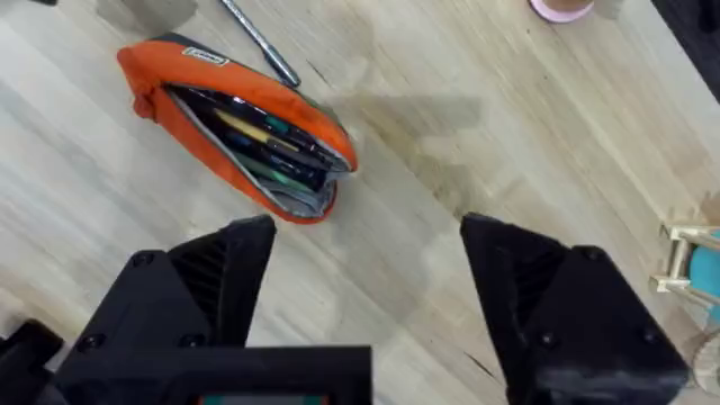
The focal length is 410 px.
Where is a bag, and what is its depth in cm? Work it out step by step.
Pixel: (271, 142)
Opposite edges: (204, 163), (260, 73)
Size in the image = √((260 - 204)² + (163 - 73)²) = 106 px
Real size ≈ 9.4 cm
Depth = focal length · real size / size in the image = 410 · 9.4 / 106 = 36.4 cm
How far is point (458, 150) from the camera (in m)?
0.457
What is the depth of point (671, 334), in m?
0.536
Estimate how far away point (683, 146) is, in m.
0.482
